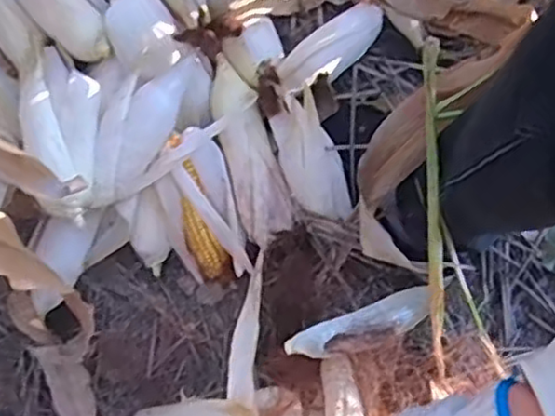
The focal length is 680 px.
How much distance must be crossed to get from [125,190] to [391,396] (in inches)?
13.79

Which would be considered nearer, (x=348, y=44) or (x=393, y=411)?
(x=393, y=411)

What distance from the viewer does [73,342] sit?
0.73m

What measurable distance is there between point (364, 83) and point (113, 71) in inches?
11.41

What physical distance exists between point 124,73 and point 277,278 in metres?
0.28

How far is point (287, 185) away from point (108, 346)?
27.5cm

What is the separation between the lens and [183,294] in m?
0.78

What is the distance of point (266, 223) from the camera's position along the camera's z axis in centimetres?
72.4

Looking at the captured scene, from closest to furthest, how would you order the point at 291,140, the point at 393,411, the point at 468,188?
the point at 468,188 < the point at 393,411 < the point at 291,140

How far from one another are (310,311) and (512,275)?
0.24 meters

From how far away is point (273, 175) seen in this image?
2.446ft

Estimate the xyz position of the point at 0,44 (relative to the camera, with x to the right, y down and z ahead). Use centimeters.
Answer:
(-32.0, -19.0, 80.6)

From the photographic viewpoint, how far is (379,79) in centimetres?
81.0

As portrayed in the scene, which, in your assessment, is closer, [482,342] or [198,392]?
[482,342]

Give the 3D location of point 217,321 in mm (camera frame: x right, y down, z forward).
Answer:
(-68, 129, 771)

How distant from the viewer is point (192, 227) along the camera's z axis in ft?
2.45

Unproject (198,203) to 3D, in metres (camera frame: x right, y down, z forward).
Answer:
(-0.085, -0.005, 0.736)

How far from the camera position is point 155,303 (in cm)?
77.1

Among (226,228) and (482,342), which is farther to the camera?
(226,228)

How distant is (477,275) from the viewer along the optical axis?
0.76 meters

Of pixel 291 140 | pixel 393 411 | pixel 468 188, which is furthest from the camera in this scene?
pixel 291 140

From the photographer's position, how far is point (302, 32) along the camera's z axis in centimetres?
83.1

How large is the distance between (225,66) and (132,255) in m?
0.24
